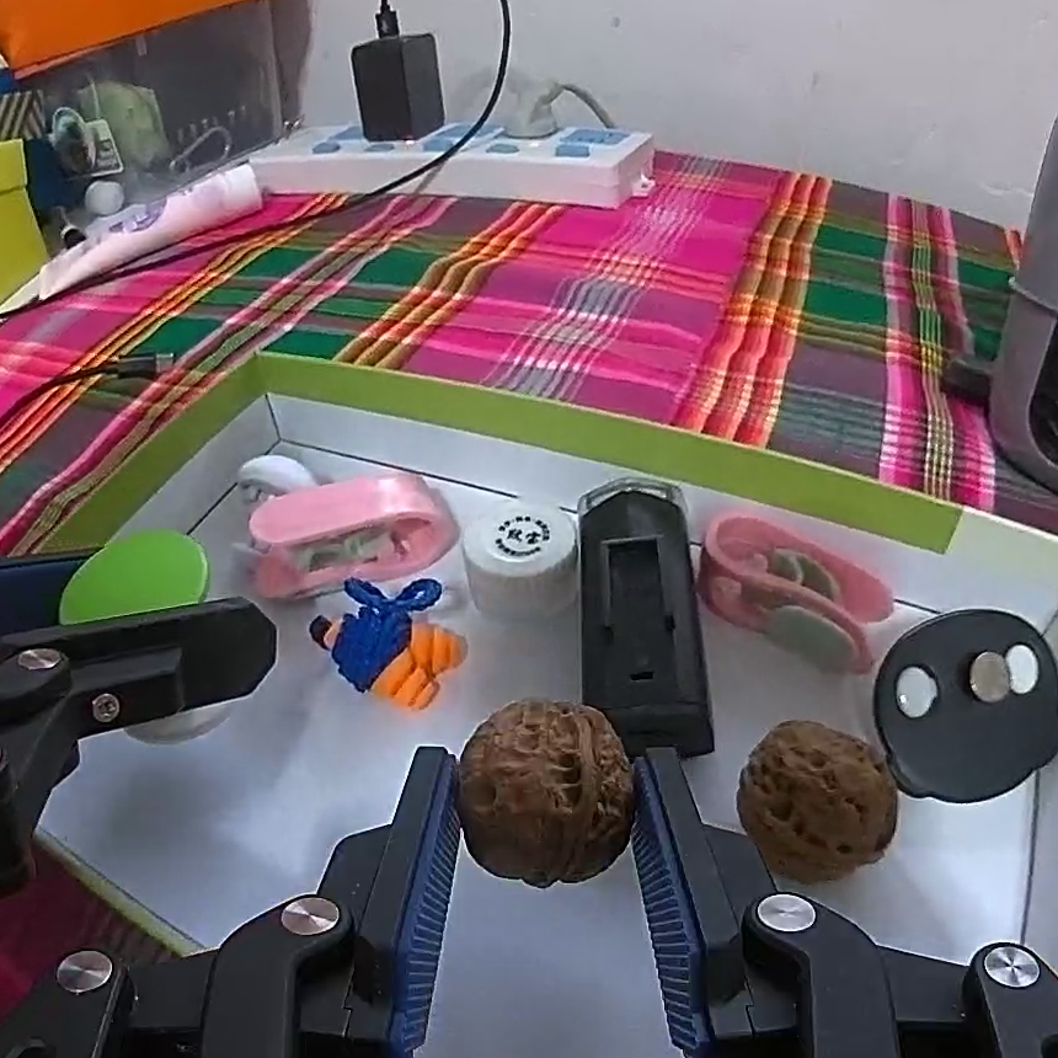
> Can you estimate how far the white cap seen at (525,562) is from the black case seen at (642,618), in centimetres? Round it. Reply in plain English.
A straight line from the black case seen at (642,618) to the white cap seen at (525,562) would be 3 cm long.
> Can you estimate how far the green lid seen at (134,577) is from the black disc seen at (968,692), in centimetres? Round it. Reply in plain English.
A straight line from the black disc seen at (968,692) to the green lid seen at (134,577) would be 17 cm long.
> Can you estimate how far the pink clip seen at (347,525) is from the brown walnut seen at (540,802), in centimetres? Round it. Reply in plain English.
A straight line from the brown walnut seen at (540,802) to the pink clip seen at (347,525) would be 9 cm long.
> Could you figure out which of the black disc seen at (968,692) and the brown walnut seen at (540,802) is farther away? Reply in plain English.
Between the black disc seen at (968,692) and the brown walnut seen at (540,802), the object deeper in the scene is the black disc.
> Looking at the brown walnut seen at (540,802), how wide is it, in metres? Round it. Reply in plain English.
To fit around the brown walnut seen at (540,802), the fingers should spread 0.03 m.
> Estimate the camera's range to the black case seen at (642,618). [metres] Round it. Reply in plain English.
The depth of the black case seen at (642,618) is 0.15 m.
